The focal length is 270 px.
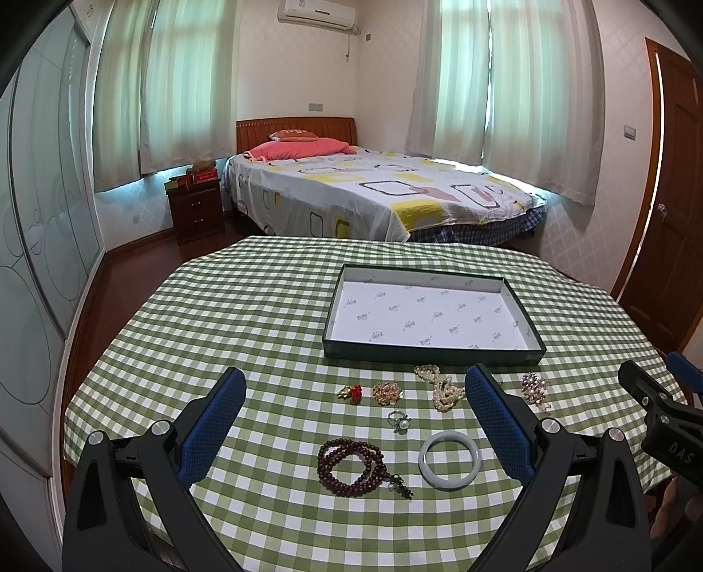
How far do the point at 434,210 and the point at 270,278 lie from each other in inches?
22.80

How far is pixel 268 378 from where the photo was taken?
331mm

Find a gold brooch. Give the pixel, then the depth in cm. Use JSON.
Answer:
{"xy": [387, 393], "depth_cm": 30.7}

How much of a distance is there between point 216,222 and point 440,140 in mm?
1966

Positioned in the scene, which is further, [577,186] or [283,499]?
[577,186]

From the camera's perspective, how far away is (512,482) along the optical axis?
0.646 ft

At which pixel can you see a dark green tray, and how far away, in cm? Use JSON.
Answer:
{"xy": [432, 350], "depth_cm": 33.5}

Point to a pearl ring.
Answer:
(399, 421)

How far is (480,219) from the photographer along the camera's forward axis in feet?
3.404

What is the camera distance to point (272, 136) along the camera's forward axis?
218.2 centimetres

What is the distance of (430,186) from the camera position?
1103 millimetres

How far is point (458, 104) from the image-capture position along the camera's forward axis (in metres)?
1.665

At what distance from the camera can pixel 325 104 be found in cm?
251.1

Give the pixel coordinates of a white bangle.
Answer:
(449,459)

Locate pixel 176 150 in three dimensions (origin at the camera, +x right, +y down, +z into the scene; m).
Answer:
(-1.509, -1.174, 1.782)

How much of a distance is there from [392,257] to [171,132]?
7.508 feet

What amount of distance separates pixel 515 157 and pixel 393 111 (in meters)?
1.378

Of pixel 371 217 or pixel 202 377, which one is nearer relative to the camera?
pixel 202 377

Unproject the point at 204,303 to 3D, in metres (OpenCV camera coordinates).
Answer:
(-0.279, 0.031, 0.464)

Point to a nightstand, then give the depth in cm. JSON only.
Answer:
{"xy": [197, 210], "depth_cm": 190.2}

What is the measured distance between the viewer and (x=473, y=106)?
1.564m

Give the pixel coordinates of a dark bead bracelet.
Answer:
(355, 463)

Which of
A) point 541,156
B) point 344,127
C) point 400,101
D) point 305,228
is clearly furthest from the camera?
point 344,127
